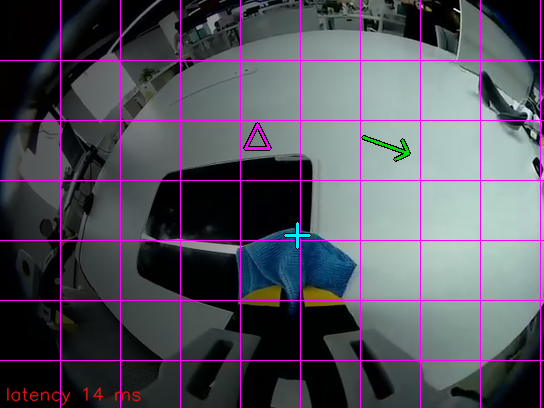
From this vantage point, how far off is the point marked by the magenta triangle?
approx. 0.217 metres
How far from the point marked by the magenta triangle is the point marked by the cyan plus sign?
approx. 0.159 metres
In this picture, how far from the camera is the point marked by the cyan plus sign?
approx. 0.109 metres
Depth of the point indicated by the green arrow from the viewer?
approx. 0.155 metres
